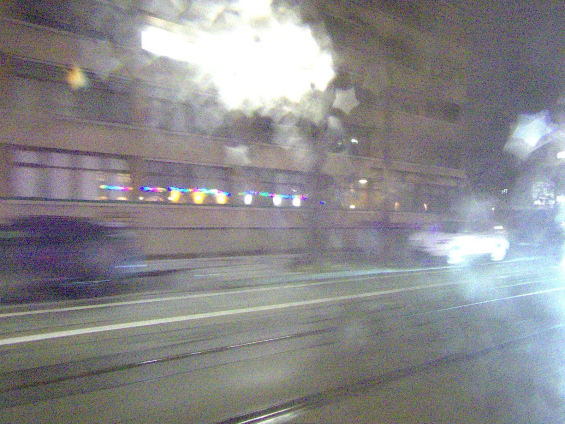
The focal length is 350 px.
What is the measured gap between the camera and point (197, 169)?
22.4 meters

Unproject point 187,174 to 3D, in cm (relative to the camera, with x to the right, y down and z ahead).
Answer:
(-577, -220, 2176)

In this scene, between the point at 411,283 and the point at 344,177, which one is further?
the point at 344,177

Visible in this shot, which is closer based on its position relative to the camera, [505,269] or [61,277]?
[61,277]

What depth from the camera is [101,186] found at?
19857 mm

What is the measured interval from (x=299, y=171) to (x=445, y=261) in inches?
582

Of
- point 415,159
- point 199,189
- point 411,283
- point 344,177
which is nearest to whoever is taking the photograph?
point 411,283

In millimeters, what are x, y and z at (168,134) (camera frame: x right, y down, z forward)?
(-6690, -4371, 21056)

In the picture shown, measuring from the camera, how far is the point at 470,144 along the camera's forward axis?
16607 mm

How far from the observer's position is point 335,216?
87.3ft

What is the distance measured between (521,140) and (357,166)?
1288 centimetres

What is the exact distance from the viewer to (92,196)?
64.8 ft

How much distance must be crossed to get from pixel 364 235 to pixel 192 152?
11.7 metres

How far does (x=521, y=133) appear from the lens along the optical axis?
15.5 m

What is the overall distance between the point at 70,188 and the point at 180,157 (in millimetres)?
5836

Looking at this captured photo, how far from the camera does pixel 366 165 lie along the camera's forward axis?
2800cm

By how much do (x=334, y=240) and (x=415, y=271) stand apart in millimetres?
5927

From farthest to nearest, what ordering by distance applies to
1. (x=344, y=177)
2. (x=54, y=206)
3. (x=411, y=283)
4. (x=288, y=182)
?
(x=344, y=177) → (x=288, y=182) → (x=54, y=206) → (x=411, y=283)

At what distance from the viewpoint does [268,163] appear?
2398cm

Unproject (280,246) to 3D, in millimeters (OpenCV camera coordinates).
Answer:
(-82, 1346, 14338)

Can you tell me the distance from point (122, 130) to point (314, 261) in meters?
15.1

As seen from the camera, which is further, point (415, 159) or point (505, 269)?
point (415, 159)

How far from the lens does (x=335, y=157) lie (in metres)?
26.5
